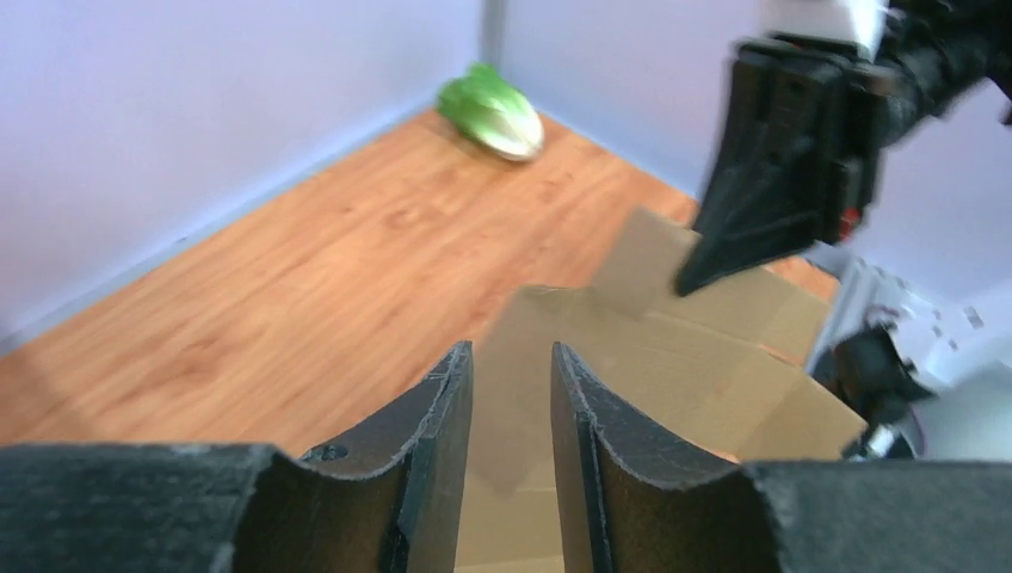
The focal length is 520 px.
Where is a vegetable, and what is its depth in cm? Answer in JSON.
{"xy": [492, 110], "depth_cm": 77.1}
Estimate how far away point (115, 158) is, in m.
0.553
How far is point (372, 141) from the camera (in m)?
0.816
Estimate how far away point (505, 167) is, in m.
0.821
